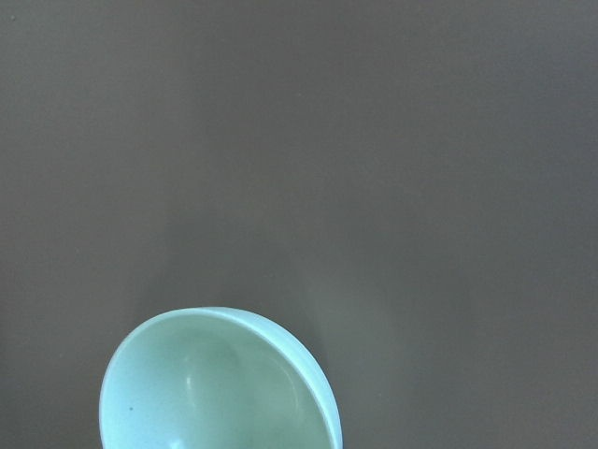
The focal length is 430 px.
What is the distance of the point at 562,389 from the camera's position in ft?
0.660

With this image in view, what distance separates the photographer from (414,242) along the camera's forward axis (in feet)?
0.719

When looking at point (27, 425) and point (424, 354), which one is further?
point (27, 425)

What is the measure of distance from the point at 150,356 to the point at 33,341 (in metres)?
0.153

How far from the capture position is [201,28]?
0.252 meters

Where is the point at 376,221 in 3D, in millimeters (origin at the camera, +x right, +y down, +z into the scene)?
(40, -1, 225)

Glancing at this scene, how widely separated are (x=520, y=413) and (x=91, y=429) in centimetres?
27.7

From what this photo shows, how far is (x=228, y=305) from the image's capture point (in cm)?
25.9

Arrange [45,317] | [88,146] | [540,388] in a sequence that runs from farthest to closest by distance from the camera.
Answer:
1. [45,317]
2. [88,146]
3. [540,388]

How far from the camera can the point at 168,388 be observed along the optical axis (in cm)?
23.6

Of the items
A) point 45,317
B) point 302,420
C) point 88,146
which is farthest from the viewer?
point 45,317

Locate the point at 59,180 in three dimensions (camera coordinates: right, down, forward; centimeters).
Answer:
(-16.6, -3.0, 29.8)

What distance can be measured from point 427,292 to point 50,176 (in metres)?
0.261

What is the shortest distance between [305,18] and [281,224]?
0.366ft

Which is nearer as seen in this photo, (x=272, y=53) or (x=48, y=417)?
(x=272, y=53)

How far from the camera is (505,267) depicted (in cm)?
20.6

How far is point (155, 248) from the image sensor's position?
0.274 meters

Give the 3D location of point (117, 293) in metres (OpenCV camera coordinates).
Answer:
(-0.122, 0.047, 0.287)

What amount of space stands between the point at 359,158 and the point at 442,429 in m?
0.146

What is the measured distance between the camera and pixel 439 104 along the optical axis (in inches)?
8.30

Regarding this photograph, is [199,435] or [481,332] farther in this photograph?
[199,435]

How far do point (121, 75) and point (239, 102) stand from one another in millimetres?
87

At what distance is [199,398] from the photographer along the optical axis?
243 millimetres
